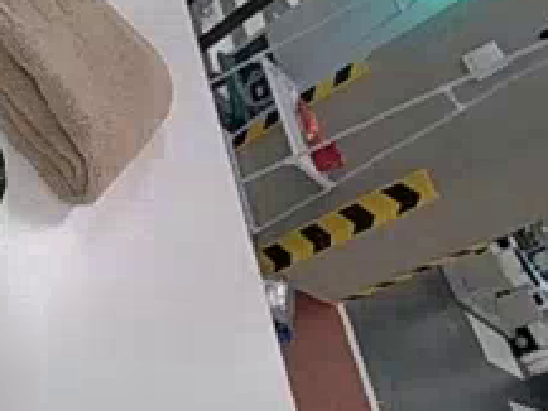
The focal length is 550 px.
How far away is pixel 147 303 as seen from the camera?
0.352 m

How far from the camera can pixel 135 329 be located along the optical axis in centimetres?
33.2

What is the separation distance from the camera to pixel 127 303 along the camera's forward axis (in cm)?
33.5

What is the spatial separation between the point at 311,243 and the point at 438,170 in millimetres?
564

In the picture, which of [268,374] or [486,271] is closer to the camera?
[268,374]

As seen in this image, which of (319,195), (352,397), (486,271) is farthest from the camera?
(486,271)

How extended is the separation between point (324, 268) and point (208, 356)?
84.55 inches

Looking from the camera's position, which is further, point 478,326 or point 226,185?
point 478,326

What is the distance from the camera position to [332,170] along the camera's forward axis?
226.3cm

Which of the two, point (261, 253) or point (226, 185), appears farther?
point (261, 253)

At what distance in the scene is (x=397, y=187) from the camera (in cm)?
216.4

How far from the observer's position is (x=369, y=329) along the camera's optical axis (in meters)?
3.432

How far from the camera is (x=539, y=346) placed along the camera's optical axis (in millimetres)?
8376

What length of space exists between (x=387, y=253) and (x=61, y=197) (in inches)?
91.00

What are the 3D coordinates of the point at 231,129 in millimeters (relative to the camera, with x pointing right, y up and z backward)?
(-221, 377, -2710)

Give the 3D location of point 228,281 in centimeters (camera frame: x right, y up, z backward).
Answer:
(-3.9, -6.2, -45.4)

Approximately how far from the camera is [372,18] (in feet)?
8.149

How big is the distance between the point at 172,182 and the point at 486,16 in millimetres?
2086

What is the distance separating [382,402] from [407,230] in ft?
3.833

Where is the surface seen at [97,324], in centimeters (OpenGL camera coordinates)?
(-10.1, -6.8, -30.4)

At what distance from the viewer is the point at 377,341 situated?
135.91 inches

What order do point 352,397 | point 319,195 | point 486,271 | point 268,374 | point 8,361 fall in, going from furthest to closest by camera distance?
point 486,271 > point 352,397 > point 319,195 > point 268,374 > point 8,361

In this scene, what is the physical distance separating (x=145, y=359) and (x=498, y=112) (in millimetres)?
1976
